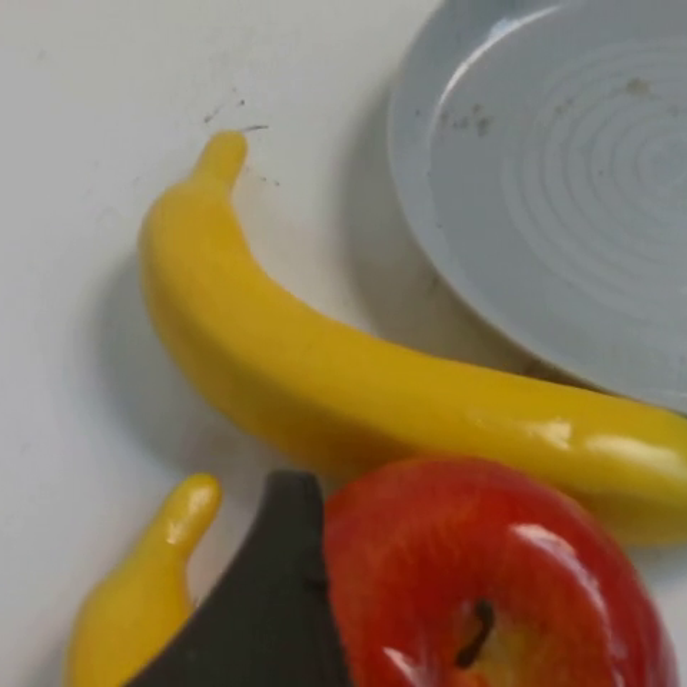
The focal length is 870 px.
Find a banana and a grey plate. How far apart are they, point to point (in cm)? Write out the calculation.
Banana: at (349, 401), depth ≈ 21.9 cm
Grey plate: at (553, 122), depth ≈ 29.4 cm
Difference in the image plane ≈ 11.9 cm
Depth difference = 29.4 − 21.9 = 7.5 cm
Distance = √(difference in the image plane² + depth difference²) = √(11.9² + 7.5²) = 14.1 cm
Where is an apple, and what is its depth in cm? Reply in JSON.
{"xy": [474, 578], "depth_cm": 15.6}
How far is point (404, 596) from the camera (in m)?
0.156
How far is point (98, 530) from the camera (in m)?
0.248
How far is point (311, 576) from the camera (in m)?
0.083
